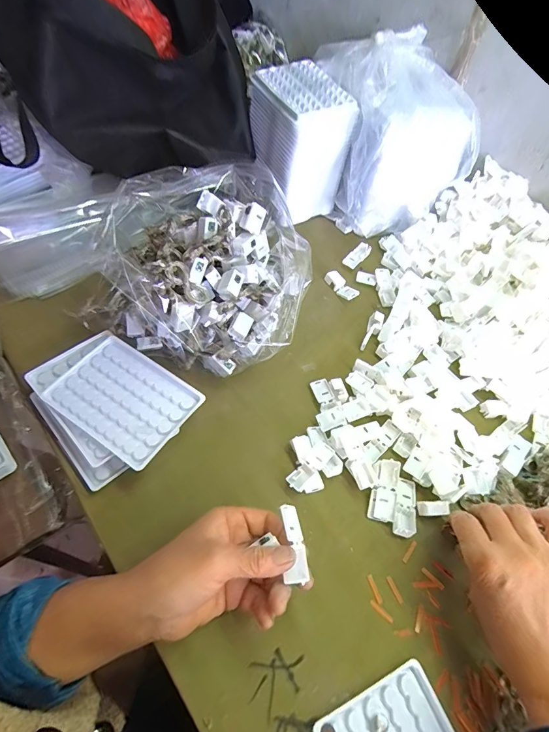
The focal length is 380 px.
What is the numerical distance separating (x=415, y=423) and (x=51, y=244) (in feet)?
1.643

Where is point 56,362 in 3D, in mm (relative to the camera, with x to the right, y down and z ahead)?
(-225, -4, 395)

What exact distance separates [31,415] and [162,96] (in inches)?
16.75

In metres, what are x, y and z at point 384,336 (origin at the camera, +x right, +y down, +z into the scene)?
(0.135, -0.036, 0.468)

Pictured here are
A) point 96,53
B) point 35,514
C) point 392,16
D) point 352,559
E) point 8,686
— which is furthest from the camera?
point 392,16

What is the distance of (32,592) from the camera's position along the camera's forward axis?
28.4 cm

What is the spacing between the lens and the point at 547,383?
44.5 centimetres

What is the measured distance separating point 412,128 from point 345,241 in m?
0.160

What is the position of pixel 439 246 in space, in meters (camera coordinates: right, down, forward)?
(0.233, -0.168, 0.540)

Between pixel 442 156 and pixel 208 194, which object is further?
pixel 442 156

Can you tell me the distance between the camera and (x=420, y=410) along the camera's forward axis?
0.413m

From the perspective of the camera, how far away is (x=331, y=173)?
54.1 centimetres

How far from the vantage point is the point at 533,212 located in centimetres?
51.3

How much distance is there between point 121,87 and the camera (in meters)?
0.474

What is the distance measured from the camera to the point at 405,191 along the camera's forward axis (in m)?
0.538

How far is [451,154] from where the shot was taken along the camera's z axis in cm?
50.4

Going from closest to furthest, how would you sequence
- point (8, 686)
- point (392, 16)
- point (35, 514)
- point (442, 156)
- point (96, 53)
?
1. point (8, 686)
2. point (35, 514)
3. point (96, 53)
4. point (442, 156)
5. point (392, 16)

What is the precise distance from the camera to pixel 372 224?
0.566 metres

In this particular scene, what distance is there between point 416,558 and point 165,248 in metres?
0.372

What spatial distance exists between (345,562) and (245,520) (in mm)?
101

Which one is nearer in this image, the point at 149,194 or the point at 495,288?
the point at 149,194

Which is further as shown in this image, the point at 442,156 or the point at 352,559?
the point at 442,156

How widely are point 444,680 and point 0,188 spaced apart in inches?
29.65
